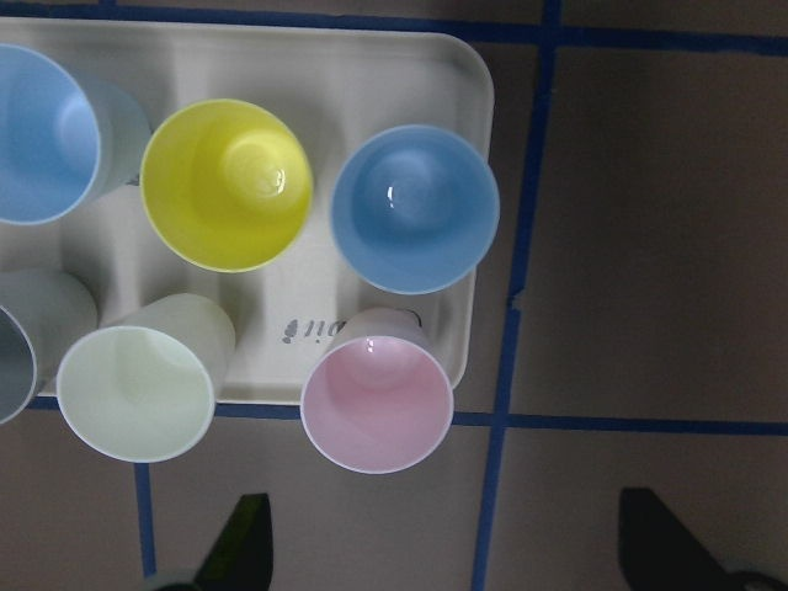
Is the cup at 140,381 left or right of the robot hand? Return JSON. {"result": "left"}
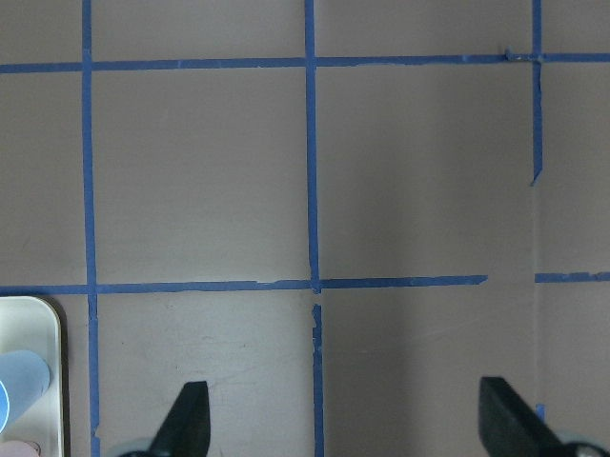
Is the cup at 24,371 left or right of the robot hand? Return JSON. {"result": "left"}
